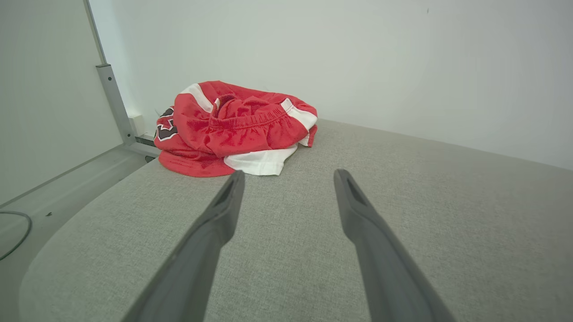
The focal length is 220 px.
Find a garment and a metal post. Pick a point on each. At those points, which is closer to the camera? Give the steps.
Garment: at (233, 128), depth ≈ 31.6 cm
Metal post: at (113, 105), depth ≈ 79.2 cm
Compare the depths: 31.6 < 79.2
Closer: garment
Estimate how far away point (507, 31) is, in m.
0.457
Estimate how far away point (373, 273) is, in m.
0.066
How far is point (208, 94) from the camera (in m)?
0.408
